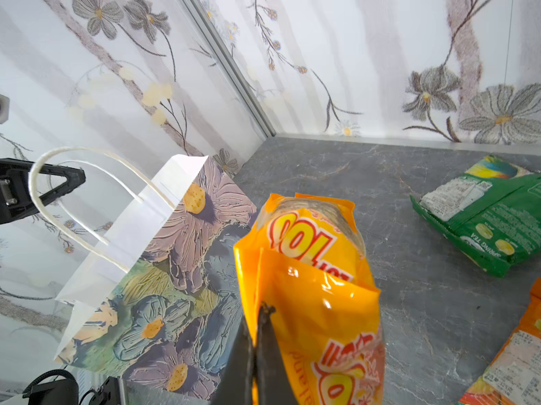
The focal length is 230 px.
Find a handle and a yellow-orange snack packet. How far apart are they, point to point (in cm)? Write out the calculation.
Handle: at (38, 200), depth ≈ 26.5 cm
Yellow-orange snack packet: at (304, 273), depth ≈ 9.2 cm
Difference across the image ≈ 27.0 cm
Depth difference = 26.5 - 9.2 = 17.3 cm
Distance = √(difference across the image² + depth difference²) = √(27.0² + 17.3²) = 32.1 cm
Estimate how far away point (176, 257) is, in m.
0.227
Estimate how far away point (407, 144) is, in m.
0.466
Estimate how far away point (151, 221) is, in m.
0.337
